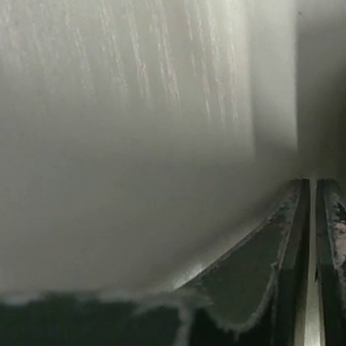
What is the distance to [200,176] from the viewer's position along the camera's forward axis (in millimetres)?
125

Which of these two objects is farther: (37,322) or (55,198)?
(55,198)

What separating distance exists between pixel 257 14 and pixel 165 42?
0.03m

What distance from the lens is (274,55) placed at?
12.8cm

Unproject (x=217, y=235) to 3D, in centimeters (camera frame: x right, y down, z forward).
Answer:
(1.1, 1.4, 13.4)

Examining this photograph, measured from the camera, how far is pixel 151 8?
0.342 feet

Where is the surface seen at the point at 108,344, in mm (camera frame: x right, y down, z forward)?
(-3, 9, 34)

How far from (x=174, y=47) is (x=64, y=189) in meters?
0.03

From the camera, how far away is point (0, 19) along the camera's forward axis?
0.09 m

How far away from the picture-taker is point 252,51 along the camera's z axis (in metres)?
0.12

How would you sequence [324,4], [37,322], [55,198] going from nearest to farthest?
[37,322] < [55,198] < [324,4]

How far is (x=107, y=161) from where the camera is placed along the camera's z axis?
0.360 ft

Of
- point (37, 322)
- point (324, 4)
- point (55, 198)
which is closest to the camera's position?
point (37, 322)

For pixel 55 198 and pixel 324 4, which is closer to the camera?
pixel 55 198

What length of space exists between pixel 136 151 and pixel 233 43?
30mm

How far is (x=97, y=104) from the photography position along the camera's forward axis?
0.344ft

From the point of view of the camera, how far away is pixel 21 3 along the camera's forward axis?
0.299 feet

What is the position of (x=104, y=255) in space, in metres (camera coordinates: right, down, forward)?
(-0.012, 0.015, 0.116)

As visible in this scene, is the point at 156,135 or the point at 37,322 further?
the point at 156,135

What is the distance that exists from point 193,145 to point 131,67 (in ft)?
0.08

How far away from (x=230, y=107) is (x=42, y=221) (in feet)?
0.15

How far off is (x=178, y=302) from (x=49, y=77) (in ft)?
0.23

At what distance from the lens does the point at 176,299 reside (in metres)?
0.04
